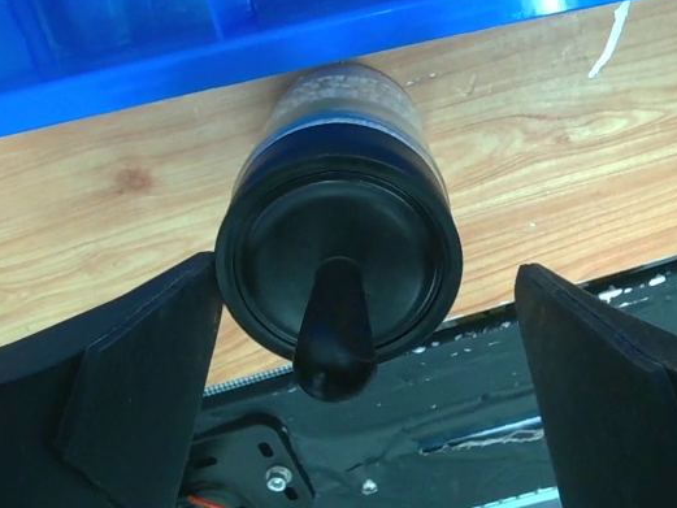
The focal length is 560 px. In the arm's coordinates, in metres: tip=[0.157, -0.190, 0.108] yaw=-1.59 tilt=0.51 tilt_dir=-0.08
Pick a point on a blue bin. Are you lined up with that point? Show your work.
Blue bin: pixel (25, 7)
Going straight down, the gripper lands at: (367, 271)
Offset right in the picture ≈ -0.122 m
Offset up in the picture ≈ 0.064 m
Picture right, in the arm's axes = (cos(yaw), sin(yaw)) = (cos(-1.59), sin(-1.59)) = (-0.019, -1.000)
Picture up, in the arm's axes = (-sin(yaw), cos(yaw)) = (1.000, -0.019)
Move = offset right * picture right + offset up * picture up = -0.122 * (-0.019, -1.000) + 0.064 * (1.000, -0.019) = (0.066, 0.121) m
New position = tip + move = (0.157, -0.190) + (0.066, 0.121) = (0.223, -0.069) m
Distance to move = sqrt(0.066^2 + 0.121^2) = 0.138 m
Lined up (within 0.02 m)? 0.138 >= 0.02, so no
